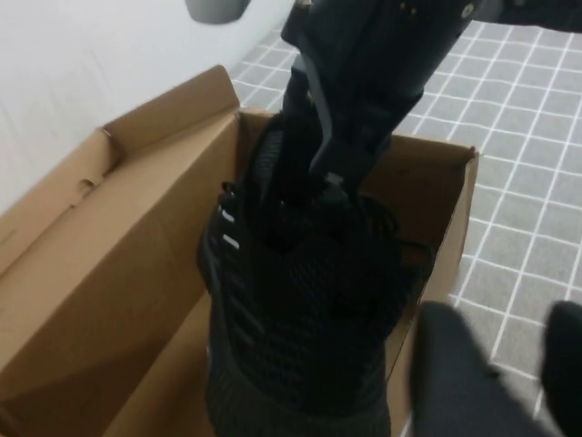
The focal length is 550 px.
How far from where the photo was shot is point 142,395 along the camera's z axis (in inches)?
17.70

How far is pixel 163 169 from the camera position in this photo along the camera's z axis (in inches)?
18.89

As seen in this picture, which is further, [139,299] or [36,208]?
[36,208]

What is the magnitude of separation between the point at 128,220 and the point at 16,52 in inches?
8.42

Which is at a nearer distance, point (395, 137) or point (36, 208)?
point (395, 137)

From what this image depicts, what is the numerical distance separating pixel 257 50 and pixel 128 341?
0.554 m

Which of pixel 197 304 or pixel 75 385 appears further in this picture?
pixel 197 304

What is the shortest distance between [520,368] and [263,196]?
0.862ft

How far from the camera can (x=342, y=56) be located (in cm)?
23.0

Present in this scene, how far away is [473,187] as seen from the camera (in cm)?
43.9

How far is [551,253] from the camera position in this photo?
49.5 centimetres

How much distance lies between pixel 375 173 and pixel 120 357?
9.96 inches

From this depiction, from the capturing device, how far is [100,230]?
17.56 inches

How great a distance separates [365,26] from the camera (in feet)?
0.729

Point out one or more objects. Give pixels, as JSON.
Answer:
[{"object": "shoe", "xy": [301, 318]}]

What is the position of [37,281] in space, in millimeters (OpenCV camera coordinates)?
(-195, 40, 434)

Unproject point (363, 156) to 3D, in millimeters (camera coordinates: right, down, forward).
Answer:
(30, -30, 219)

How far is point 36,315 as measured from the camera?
1.225ft
